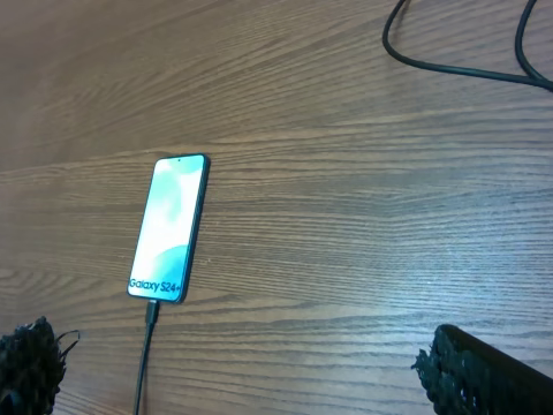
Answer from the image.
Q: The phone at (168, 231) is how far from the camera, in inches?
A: 15.6 in
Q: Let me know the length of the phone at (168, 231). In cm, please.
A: 15.7 cm
